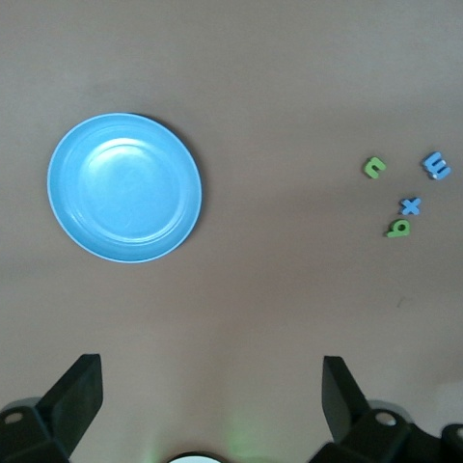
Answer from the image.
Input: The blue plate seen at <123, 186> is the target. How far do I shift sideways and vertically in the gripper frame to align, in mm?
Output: Left 142 mm / up 98 mm.
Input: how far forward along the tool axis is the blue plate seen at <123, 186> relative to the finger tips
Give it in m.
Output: Around 0.352 m.
